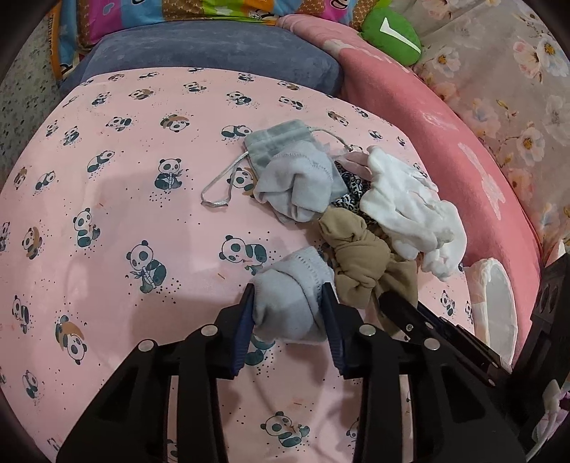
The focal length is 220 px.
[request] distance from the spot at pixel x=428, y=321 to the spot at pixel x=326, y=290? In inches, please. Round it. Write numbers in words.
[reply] three inches
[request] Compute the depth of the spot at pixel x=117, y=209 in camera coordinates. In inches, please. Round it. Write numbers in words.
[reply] five inches
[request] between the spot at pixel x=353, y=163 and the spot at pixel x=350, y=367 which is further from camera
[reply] the spot at pixel x=353, y=163
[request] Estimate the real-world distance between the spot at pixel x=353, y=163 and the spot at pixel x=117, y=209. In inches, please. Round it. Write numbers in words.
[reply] nine inches
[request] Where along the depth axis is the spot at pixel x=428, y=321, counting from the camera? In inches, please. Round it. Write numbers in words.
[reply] five inches
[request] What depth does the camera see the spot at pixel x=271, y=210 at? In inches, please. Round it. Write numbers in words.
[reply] seven inches
